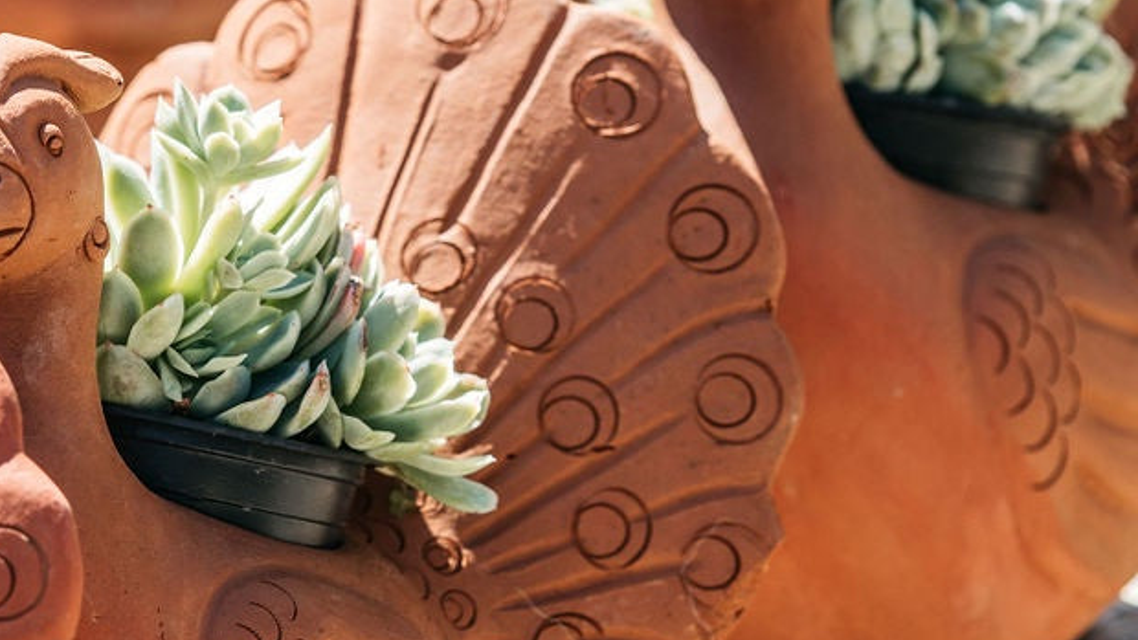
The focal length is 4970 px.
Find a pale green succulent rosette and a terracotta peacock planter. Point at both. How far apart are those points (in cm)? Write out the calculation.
Pale green succulent rosette: pixel (274, 305), depth: about 108.4 cm
Terracotta peacock planter: pixel (423, 607), depth: about 112.2 cm
Offset in the image plane: about 7.5 cm
Depth offset = 112.2 - 108.4 = 3.8 cm
Total distance = sqrt(offset in the image plane^2 + depth offset^2) = sqrt(7.5^2 + 3.8^2) = 8.4 cm
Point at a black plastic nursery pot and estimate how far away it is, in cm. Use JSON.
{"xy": [241, 474], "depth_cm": 108.8}
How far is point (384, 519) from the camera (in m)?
1.128
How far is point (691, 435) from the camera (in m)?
1.145
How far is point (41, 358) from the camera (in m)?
1.057
